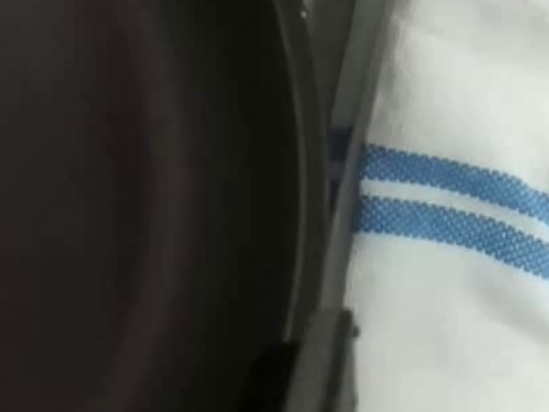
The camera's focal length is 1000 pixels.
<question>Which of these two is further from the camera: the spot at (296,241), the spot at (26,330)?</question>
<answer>It's the spot at (26,330).</answer>
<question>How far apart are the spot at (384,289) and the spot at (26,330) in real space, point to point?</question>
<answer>That's roughly 99 mm.</answer>
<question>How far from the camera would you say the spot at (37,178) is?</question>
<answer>Approximately 287 mm.</answer>
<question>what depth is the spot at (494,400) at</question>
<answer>Close to 275 mm.</answer>
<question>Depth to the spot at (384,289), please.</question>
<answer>Looks like 271 mm.</answer>
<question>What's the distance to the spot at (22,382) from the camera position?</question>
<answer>Around 289 mm.</answer>
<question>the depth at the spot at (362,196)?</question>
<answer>Depth: 272 mm.</answer>
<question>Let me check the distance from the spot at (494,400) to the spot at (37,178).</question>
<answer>They're about 139 mm apart.</answer>
